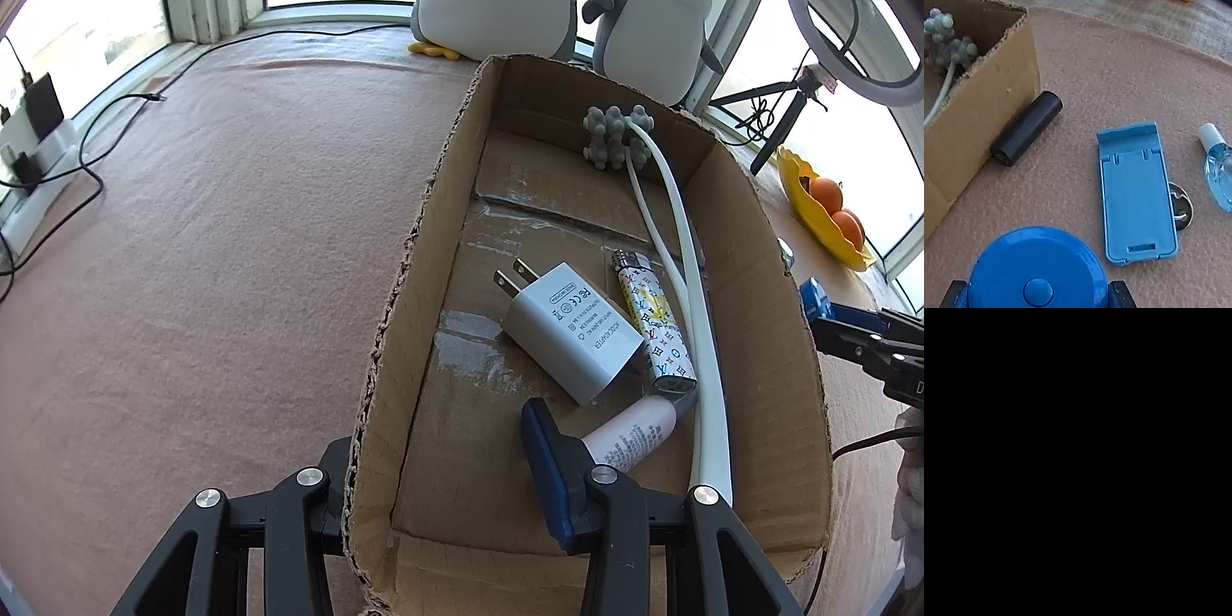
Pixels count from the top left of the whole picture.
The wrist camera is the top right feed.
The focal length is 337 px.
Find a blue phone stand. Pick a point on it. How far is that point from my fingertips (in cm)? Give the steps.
Where the fingertips would meet: at (1040, 295), depth ≈ 12.9 cm
Blue phone stand: at (1136, 195), depth ≈ 16.8 cm
Ahead = object depth - fingertip depth = 16.8 - 12.9 = 3.9 cm
Right of the fingertips ≈ 5.0 cm
Down from the fingertips ≈ -4.0 cm
Straight-line distance = √(ahead² + right² + down²) = √(3.9² + 5.0² + (-4.0)²) = 7.5 cm
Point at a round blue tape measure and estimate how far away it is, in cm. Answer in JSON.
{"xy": [1036, 260], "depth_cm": 11.2}
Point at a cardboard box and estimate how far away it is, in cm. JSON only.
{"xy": [948, 162], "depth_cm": 15.9}
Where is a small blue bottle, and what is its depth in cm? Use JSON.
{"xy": [1231, 173], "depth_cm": 16.5}
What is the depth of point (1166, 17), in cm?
25.6
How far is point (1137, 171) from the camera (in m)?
0.174
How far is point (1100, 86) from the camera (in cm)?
21.8
